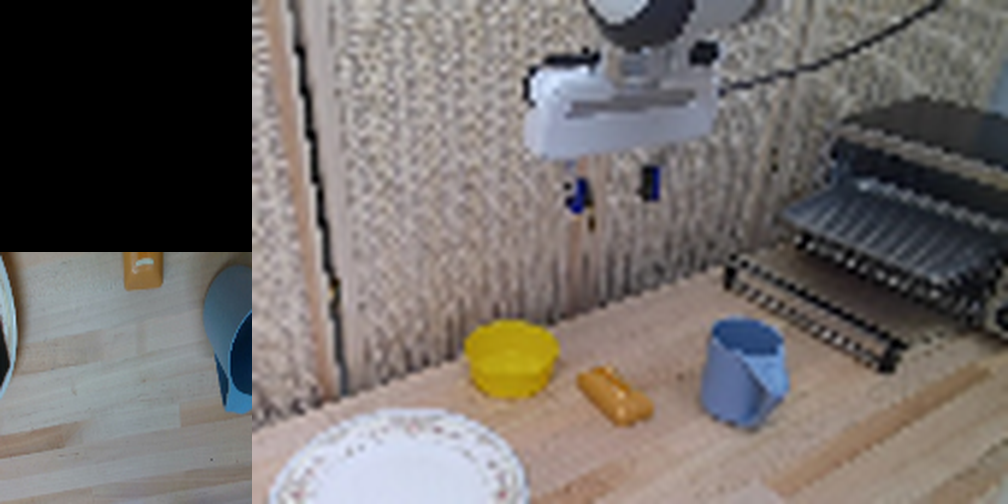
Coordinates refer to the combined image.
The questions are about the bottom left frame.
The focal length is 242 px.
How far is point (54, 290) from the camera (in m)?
0.308
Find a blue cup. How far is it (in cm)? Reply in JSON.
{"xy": [235, 335], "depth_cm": 23.6}
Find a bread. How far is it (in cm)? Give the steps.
Location: (144, 270)
Edge pixels: (125, 270), (162, 270)
Span in the image = 162 - 125 = 37 px
Real span ≈ 4.2 cm
Distance = focal length * real span / span in the image = 242 * 4.2 / 37 = 27.5 cm
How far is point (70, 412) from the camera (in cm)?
37.4
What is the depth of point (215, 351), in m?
0.281
